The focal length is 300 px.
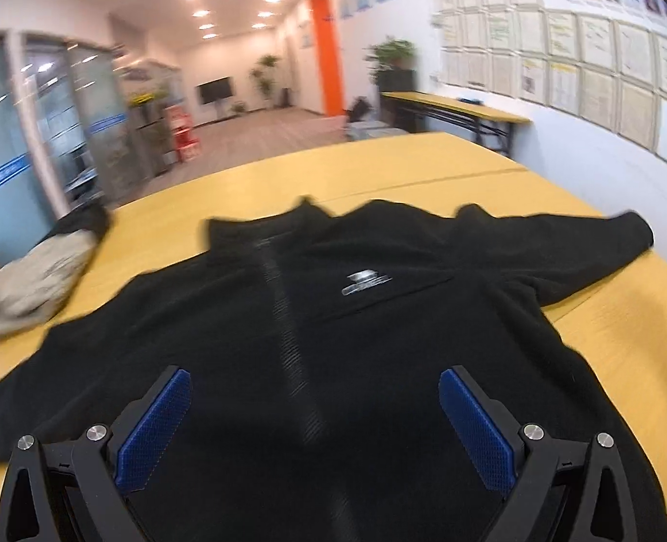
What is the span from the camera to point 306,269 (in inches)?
16.04

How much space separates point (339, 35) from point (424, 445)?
4.933 metres

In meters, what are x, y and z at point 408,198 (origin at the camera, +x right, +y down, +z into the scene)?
(0.145, -0.140, 0.556)

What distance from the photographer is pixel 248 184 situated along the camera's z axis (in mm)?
705

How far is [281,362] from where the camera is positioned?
0.296 m

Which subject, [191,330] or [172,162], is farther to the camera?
[172,162]

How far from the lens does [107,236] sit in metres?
0.599

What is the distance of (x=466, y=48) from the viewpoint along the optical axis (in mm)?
1656

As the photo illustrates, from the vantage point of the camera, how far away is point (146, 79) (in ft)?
11.276

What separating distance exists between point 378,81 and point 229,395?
304.0cm

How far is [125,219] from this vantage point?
666 millimetres

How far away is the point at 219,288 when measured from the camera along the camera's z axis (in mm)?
389

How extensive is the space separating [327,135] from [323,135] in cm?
8.9

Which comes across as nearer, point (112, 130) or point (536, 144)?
point (536, 144)

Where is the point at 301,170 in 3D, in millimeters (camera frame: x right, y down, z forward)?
(-80, -258, 736)

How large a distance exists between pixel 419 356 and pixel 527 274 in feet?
0.656

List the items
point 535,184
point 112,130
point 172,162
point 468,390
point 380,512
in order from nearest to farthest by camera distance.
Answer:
point 468,390, point 380,512, point 535,184, point 112,130, point 172,162
